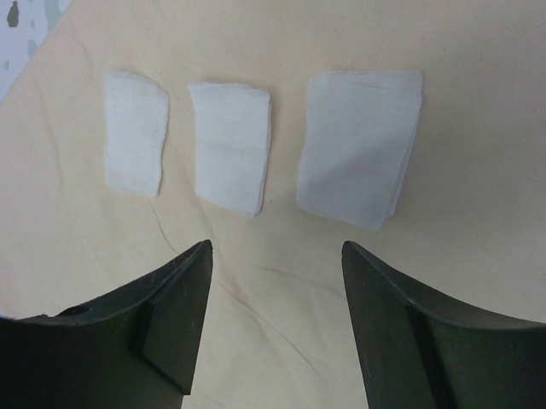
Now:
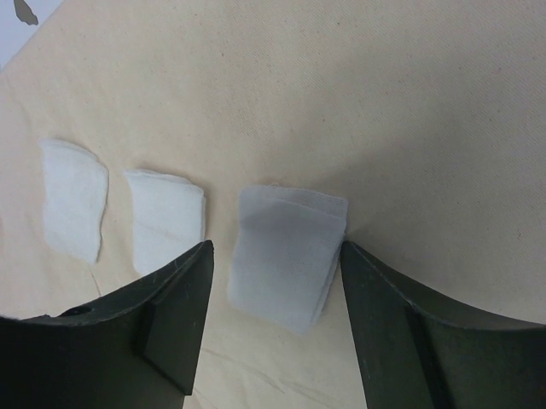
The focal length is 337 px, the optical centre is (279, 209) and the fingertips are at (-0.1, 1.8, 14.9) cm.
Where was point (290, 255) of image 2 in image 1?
[362, 143]
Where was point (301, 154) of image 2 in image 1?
[370, 35]
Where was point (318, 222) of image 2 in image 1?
[391, 103]
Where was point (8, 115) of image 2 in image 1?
[70, 59]
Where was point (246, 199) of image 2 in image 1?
[314, 92]
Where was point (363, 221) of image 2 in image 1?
[440, 96]
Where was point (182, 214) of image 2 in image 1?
[247, 122]
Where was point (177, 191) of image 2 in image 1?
[241, 99]
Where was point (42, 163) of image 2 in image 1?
[103, 101]
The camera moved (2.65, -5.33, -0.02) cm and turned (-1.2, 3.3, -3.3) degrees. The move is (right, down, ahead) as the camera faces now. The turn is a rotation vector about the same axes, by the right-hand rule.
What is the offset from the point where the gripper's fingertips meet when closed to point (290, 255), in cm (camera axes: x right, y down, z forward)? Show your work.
In image 1: (362, 143)
Lens distortion: small
Without the rotation = (362, 143) rotated by (1.2, -3.3, 3.3) degrees = (346, 141)
Parallax in y = 141 - 255 = -114 px
Pixels from centre = 141 - 209 = -68 px
Depth = (focal length * move down - pixels from centre * move ahead) / parallax = (337 * (-5.33) - (-68) * (-0.02)) / (-114) = (-1796.21 - 1.36) / (-114) = -1797.57 / (-114) = 15.8 cm
Right of the camera = (x - centre x) * depth / focal length = (290 - 279) * 15.8 / 337 = 0.5 cm
Down from the camera = (y - centre y) * depth / focal length = (255 - 209) * 15.8 / 337 = 2.2 cm
From the fingertips = (right, down, depth) - fingertips = (0.5, 2.2, 15.8) - (-0.1, 1.8, 14.9) = (0.6, 0.4, 0.9) cm
Is that point where the fingertips would close? yes
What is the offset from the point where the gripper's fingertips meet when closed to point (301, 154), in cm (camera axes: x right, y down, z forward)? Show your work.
In image 1: (370, 35)
Lens distortion: small
Without the rotation = (370, 35) rotated by (1.2, -3.3, 3.3) degrees = (360, 34)
Parallax in y = 34 - 154 = -120 px
Pixels from centre = 34 - 209 = -175 px
Depth = (focal length * move down - pixels from centre * move ahead) / parallax = (337 * (-5.33) - (-175) * (-0.02)) / (-120) = (-1796.21 - 3.5) / (-120) = -1799.71 / (-120) = 15.0 cm
Right of the camera = (x - centre x) * depth / focal length = (301 - 279) * 15.0 / 337 = 1.0 cm
Down from the camera = (y - centre y) * depth / focal length = (154 - 209) * 15.0 / 337 = -2.4 cm
From the fingertips = (right, down, depth) - fingertips = (1.0, -2.4, 15.0) - (-0.1, 1.8, 14.9) = (1.1, -4.2, 0.1) cm
Is that point where the fingertips would close? no
